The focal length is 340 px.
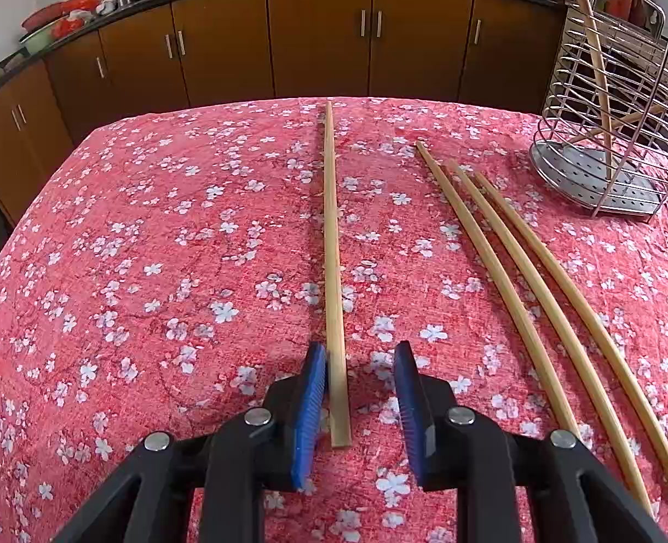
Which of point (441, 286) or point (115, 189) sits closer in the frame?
point (441, 286)

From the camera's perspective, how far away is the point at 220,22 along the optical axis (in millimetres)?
951

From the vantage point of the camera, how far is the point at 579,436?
98 millimetres

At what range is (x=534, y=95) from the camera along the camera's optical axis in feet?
3.725

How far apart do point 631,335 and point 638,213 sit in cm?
12.1

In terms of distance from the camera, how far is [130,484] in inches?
2.07

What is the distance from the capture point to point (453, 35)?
987 mm

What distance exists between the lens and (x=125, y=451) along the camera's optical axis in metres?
0.103

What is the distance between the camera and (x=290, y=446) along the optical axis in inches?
2.71

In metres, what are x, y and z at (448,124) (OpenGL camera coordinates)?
(0.094, 0.123, -0.252)

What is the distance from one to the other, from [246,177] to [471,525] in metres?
0.210

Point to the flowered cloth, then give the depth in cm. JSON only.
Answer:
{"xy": [170, 241], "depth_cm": 17.4}

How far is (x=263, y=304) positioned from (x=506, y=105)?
4.921 ft

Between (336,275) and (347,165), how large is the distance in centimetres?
9.3

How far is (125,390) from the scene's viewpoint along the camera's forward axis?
0.393 feet

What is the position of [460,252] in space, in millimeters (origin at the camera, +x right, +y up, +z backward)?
(64, 9, -163)

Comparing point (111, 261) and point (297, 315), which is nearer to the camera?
point (297, 315)

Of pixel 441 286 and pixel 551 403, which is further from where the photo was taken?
pixel 441 286
